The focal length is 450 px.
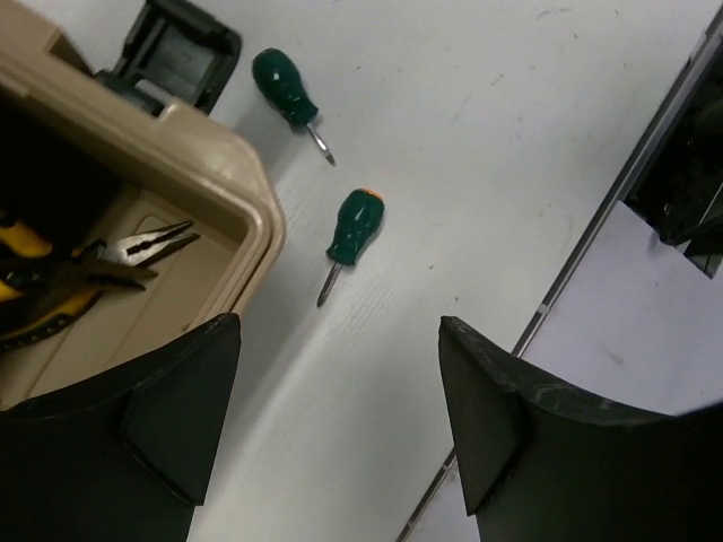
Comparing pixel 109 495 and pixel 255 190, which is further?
pixel 255 190

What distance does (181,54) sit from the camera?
221 millimetres

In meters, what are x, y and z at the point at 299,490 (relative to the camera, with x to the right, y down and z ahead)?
(-0.042, 0.171, 0.351)

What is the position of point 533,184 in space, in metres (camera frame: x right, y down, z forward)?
(0.161, -0.081, 0.394)

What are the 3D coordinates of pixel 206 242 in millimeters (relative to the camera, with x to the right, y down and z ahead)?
(-114, -26, 343)

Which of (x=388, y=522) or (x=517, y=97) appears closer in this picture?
(x=388, y=522)

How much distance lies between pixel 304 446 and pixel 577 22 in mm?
451

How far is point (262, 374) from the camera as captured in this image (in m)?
0.350

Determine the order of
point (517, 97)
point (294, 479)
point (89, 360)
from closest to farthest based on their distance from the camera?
1. point (89, 360)
2. point (294, 479)
3. point (517, 97)

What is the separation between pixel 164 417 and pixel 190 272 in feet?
0.869

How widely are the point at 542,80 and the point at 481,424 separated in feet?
1.294

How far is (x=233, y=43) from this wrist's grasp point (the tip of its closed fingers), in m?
0.150

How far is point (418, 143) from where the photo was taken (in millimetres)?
378

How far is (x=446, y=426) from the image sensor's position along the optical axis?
1.220 feet

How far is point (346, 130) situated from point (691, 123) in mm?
322

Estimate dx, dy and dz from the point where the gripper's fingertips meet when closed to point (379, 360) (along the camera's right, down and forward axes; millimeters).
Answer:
(27, 54, 216)

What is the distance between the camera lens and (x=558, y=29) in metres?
0.404

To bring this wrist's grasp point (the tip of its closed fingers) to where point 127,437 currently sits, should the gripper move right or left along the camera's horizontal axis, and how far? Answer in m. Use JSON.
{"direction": "left", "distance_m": 0.034}

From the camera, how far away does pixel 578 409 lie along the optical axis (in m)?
0.071

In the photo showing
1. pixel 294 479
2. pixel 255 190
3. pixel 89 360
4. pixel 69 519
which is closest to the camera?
pixel 69 519

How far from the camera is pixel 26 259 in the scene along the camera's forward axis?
238 mm

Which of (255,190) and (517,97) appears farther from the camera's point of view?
(517,97)

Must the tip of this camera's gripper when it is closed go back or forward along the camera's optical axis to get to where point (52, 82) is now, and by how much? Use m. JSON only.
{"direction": "forward", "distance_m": 0.026}

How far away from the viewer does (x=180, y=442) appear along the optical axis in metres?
0.100

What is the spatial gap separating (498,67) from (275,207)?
1.007 ft

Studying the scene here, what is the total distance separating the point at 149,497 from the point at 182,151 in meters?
0.136

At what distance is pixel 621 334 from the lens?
15.73 inches
